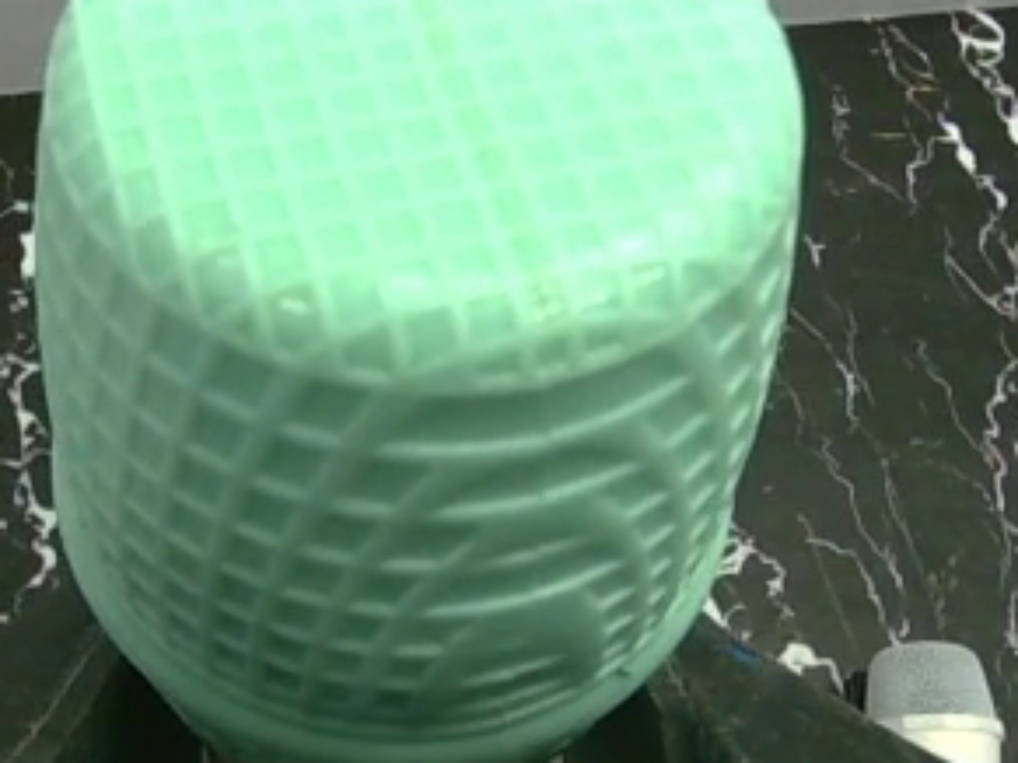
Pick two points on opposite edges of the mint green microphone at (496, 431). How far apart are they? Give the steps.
Real size ≈ 4.0 cm
Endpoints: (49, 412), (751, 443)
Size in pixels = √((751 - 49)² + (443 - 412)²) = 703 px
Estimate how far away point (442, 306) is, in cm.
6.0
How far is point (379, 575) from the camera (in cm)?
7.2
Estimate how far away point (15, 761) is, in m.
0.08
